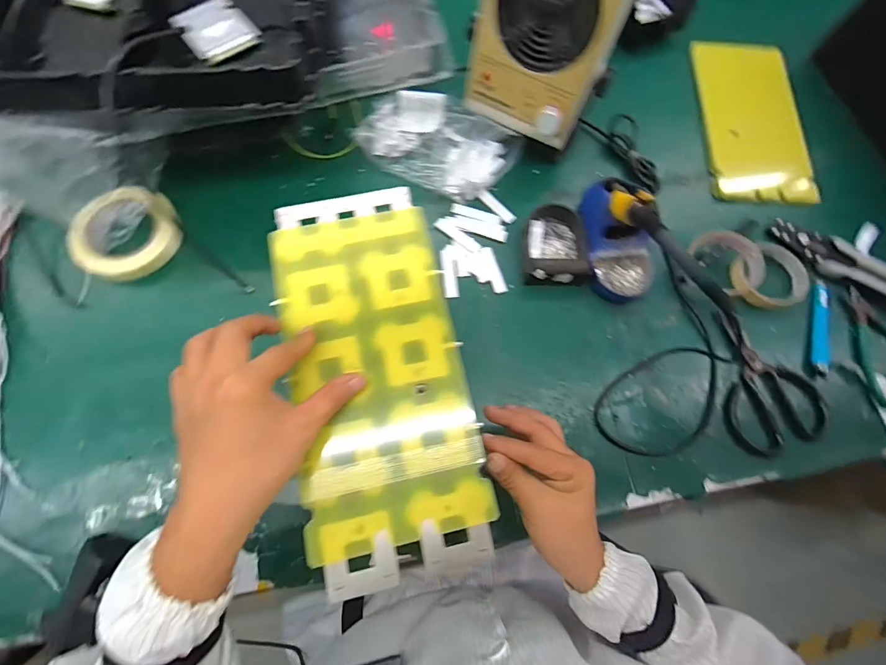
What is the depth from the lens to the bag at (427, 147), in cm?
56.2
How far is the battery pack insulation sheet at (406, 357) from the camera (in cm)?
34.2
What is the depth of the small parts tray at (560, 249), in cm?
52.8
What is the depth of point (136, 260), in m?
0.495
